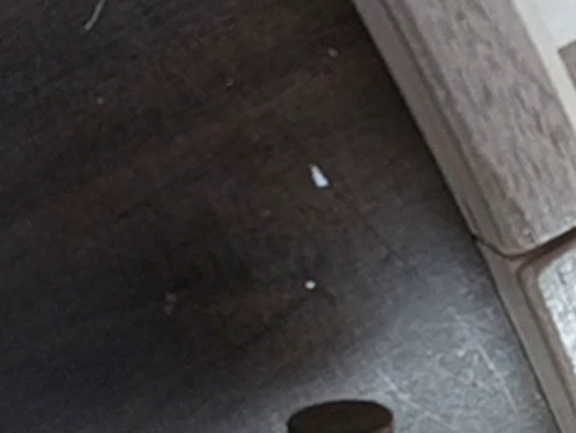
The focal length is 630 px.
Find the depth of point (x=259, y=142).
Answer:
0.119m
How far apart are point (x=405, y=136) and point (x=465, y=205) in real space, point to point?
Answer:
0.018m
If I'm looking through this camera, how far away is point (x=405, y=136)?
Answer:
0.119m
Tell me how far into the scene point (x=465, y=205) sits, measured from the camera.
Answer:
0.111m
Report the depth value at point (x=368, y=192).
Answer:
0.121m
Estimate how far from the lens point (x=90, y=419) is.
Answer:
0.129m
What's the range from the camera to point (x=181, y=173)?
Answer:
0.120m
